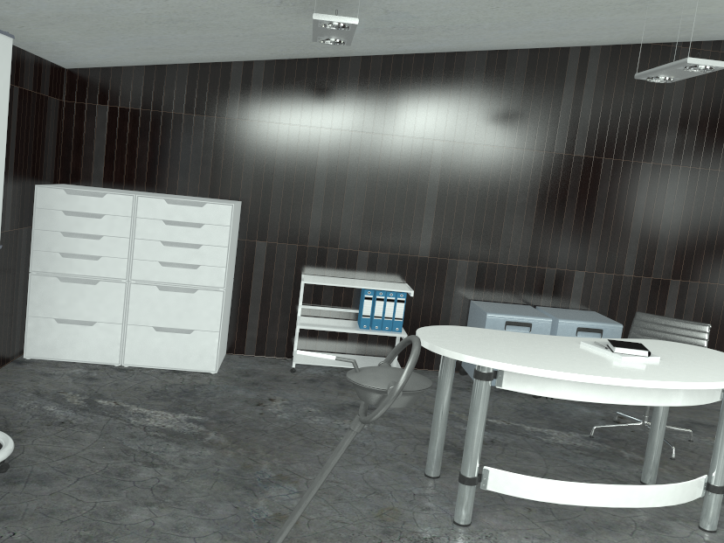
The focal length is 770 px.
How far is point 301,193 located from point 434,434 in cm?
253

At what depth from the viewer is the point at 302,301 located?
587 centimetres

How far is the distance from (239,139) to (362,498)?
3.09 meters

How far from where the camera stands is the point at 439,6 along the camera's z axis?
4120 mm

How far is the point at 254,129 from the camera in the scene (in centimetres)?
568

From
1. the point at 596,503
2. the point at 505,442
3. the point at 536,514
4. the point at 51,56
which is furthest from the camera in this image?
the point at 51,56

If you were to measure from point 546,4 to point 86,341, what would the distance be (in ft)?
11.8

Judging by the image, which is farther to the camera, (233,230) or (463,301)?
(463,301)

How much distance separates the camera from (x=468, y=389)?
5.58m

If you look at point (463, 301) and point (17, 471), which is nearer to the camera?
point (17, 471)

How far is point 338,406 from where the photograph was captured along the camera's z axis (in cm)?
486

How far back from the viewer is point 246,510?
10.7 feet

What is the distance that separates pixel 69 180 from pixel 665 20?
4217 millimetres

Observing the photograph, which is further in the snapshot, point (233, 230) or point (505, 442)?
point (233, 230)

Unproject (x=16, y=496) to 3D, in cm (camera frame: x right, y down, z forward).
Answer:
(-141, 92, 317)

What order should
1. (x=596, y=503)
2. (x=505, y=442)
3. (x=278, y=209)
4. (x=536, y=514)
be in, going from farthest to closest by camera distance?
(x=278, y=209)
(x=505, y=442)
(x=536, y=514)
(x=596, y=503)

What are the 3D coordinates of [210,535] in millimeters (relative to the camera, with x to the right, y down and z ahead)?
(-585, 1022, 3012)

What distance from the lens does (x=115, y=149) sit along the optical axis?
562cm

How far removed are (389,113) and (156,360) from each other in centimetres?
244

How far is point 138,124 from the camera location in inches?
221

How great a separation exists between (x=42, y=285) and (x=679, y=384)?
3969mm

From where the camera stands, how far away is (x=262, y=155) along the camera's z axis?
18.7 ft

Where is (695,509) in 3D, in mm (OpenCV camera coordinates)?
(1617, 1151, 3767)
